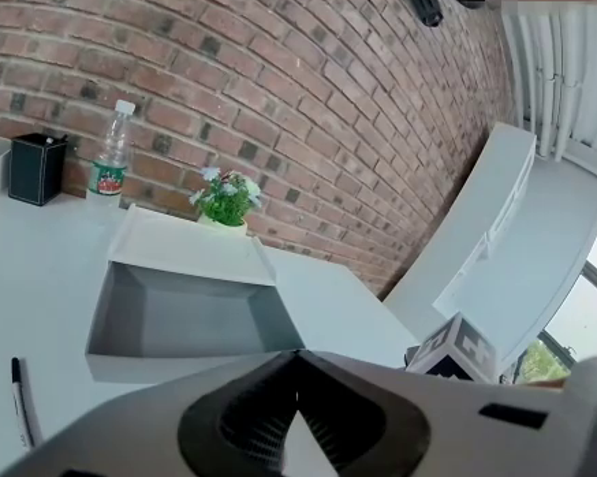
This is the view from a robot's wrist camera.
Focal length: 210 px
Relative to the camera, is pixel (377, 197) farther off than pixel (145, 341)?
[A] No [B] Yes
[B] Yes
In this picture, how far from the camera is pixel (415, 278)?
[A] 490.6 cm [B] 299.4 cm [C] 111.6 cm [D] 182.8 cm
[C] 111.6 cm
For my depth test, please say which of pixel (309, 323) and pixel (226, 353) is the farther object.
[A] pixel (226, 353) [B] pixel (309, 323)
[B] pixel (309, 323)
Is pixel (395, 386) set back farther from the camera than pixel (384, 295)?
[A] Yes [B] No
[B] No
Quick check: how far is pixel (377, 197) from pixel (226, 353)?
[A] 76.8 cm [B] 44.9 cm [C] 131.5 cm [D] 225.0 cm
[A] 76.8 cm
